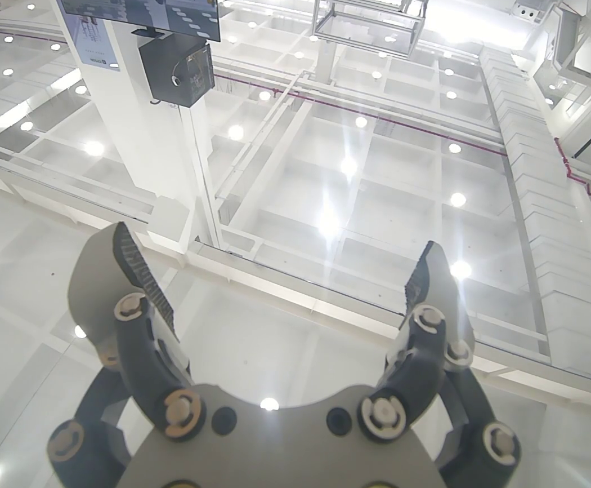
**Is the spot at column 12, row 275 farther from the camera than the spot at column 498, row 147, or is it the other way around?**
The spot at column 498, row 147.

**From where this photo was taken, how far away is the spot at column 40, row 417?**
2.54 meters.

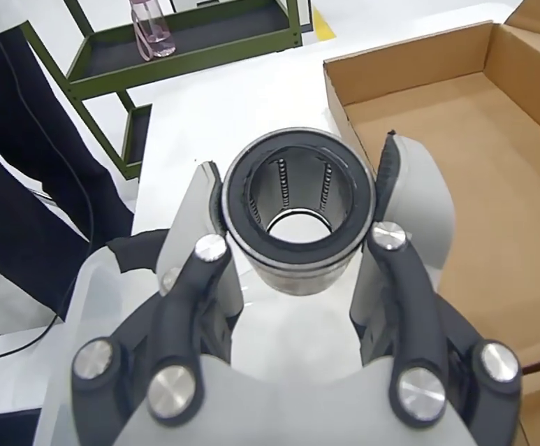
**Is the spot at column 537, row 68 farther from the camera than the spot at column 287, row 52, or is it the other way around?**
The spot at column 287, row 52.

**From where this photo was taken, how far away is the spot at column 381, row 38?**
0.45 meters.

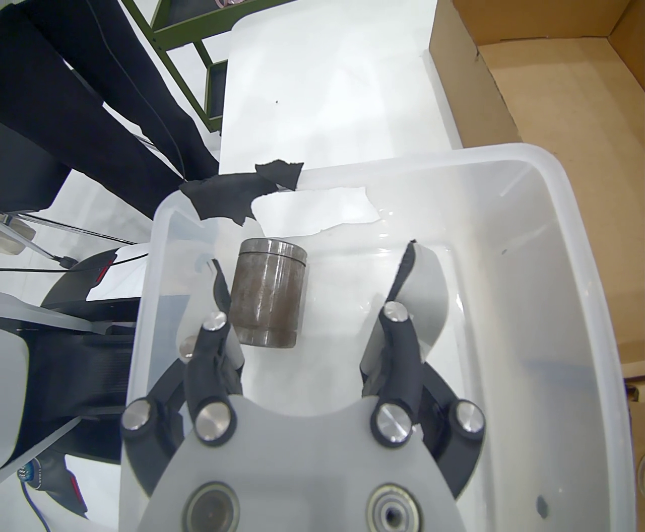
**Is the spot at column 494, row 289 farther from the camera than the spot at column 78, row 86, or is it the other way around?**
The spot at column 78, row 86.

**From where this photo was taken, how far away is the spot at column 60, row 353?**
0.44 meters.

